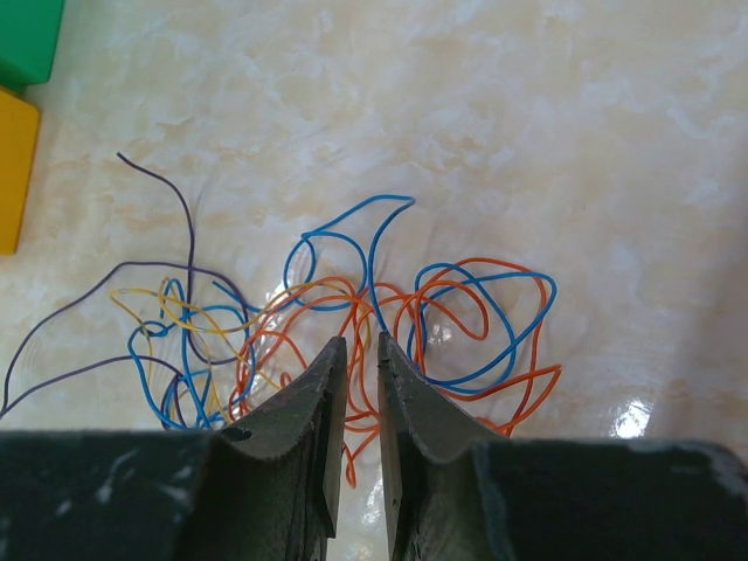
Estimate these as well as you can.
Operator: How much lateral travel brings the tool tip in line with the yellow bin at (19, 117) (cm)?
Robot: 22 to the left
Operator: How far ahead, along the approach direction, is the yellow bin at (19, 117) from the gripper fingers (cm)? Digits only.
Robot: 19
